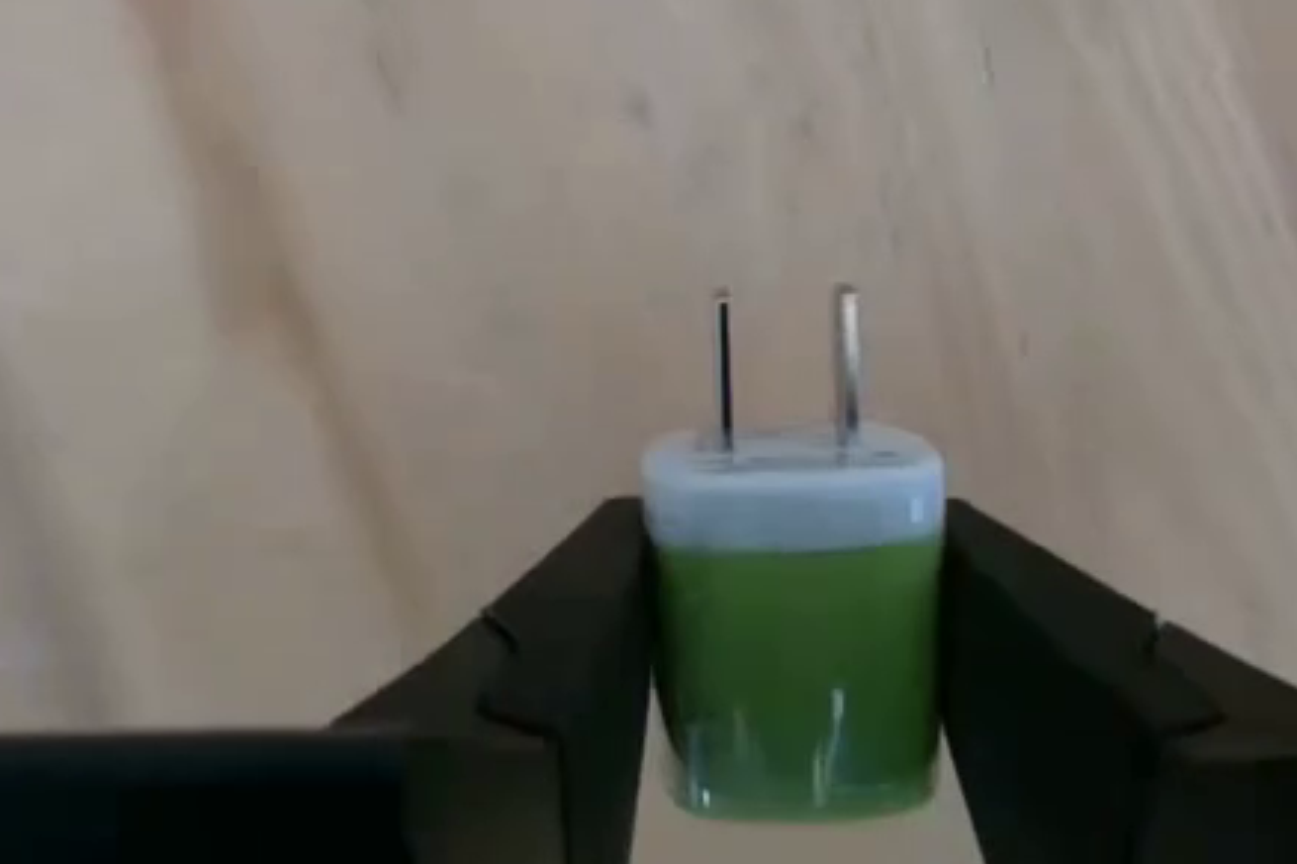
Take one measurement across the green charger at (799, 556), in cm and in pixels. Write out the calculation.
True span ≈ 2.6 cm
Opposite edges: (657, 566), (941, 548)
Span in pixels = √((941 − 657)² + (566 − 548)²) = 285 px
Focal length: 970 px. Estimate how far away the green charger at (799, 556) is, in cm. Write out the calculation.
Depth = focal length × true span / span in pixels = 970 × 2.6 / 285 = 8.8 cm
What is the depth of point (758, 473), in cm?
8.5
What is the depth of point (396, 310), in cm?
13.4
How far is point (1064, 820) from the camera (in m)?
0.071
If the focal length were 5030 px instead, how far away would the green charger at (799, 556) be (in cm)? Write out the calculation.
Depth = focal length × true span / span in pixels = 5030 × 2.6 / 285 = 45.9 cm
